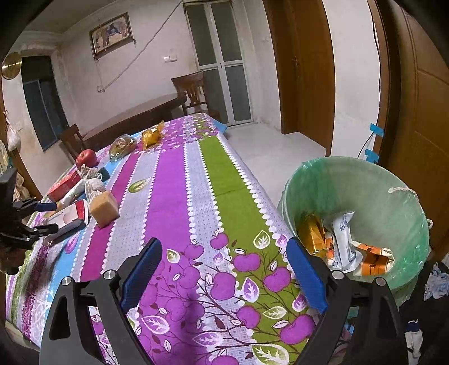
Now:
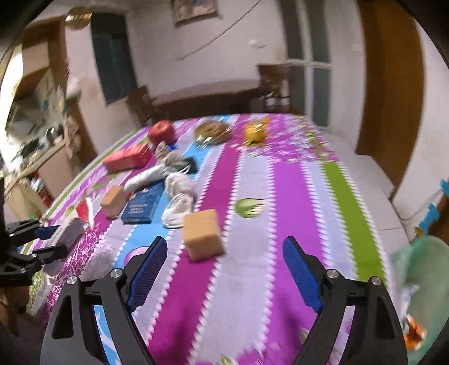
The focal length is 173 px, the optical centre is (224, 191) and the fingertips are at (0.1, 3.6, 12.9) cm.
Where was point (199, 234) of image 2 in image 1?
[98, 204]
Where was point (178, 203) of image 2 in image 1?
[93, 197]
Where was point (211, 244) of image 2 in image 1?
[107, 211]
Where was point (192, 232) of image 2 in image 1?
[94, 205]
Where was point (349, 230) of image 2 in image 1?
[210, 175]
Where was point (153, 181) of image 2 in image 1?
[80, 192]
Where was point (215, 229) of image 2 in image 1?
[107, 199]
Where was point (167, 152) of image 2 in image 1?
[88, 169]
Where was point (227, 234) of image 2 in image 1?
[121, 206]
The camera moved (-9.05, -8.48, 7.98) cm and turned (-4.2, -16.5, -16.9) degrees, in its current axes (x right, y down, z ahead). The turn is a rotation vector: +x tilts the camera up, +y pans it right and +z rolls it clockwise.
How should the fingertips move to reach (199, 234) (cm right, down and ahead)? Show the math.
Same point in image 1: (98, 204)
Lens distortion: too large to triangulate
Depth by eye ~ 16.6 cm
Right of the camera = (x - centre x) * depth / focal length = (199 - 224) * 16.6 / 173 = -2.4 cm
Down from the camera = (y - centre y) * depth / focal length = (234 - 191) * 16.6 / 173 = 4.1 cm
From the fingertips = (right, down, depth) - fingertips = (-2.4, 4.1, 16.6) - (0.1, 3.6, 12.9) = (-2.5, 0.5, 3.7) cm
Between the fingers? no
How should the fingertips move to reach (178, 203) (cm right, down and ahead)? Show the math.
Same point in image 1: (93, 197)
Lens distortion: too large to triangulate
Depth by eye ~ 22.7 cm
Right of the camera = (x - centre x) * depth / focal length = (178 - 224) * 22.7 / 173 = -6.0 cm
Down from the camera = (y - centre y) * depth / focal length = (203 - 191) * 22.7 / 173 = 1.6 cm
From the fingertips = (right, down, depth) - fingertips = (-6.0, 1.6, 22.7) - (0.1, 3.6, 12.9) = (-6.1, -2.0, 9.8) cm
Between the fingers? no
